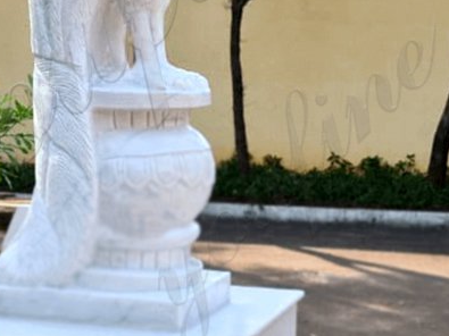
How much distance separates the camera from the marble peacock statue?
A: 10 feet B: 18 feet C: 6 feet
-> A
